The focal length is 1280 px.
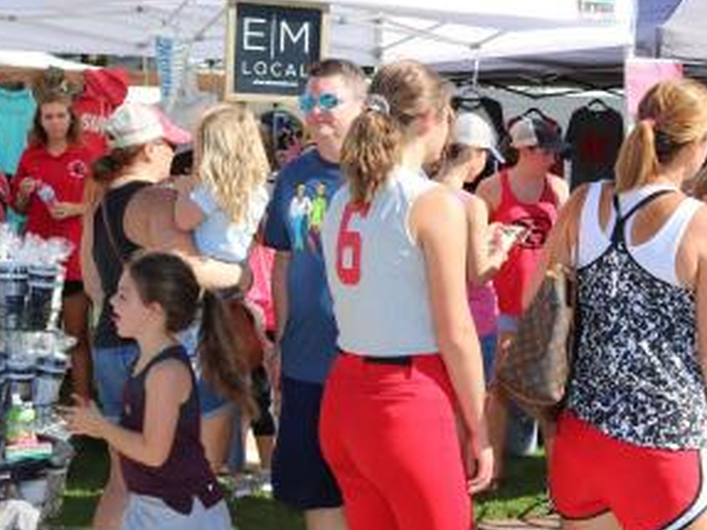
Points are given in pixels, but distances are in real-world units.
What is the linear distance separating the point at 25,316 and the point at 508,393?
2093 mm

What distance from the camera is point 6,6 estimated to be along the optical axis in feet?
17.5

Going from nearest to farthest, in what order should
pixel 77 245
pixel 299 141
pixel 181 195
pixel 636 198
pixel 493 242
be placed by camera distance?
pixel 636 198 < pixel 493 242 < pixel 181 195 < pixel 77 245 < pixel 299 141

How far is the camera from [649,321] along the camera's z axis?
2976 mm

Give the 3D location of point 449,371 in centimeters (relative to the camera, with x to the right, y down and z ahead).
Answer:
(23, 25, 302)

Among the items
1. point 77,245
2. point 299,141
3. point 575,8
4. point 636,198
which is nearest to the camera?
point 636,198

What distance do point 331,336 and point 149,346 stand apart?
1.78 ft

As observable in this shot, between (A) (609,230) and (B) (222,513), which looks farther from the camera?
(B) (222,513)

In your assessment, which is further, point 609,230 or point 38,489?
point 38,489

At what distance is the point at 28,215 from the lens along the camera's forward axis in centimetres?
692

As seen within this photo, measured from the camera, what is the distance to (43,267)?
4.69 metres

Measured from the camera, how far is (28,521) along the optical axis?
3926 mm

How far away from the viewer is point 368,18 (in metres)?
8.33

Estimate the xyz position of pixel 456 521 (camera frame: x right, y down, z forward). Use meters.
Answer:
(0.25, 0.61, 3.05)

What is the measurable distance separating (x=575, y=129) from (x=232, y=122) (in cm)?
683

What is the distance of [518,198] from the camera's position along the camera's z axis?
5570 mm

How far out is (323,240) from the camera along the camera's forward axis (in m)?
3.23

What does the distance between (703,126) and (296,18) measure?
3.00 meters

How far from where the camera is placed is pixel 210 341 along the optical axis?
12.8 feet

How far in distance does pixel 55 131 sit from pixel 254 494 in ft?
7.49

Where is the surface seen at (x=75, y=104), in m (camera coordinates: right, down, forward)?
(-1.54, -0.90, 7.37)

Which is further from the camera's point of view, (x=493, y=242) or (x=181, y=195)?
(x=181, y=195)

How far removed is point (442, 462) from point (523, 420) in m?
3.99
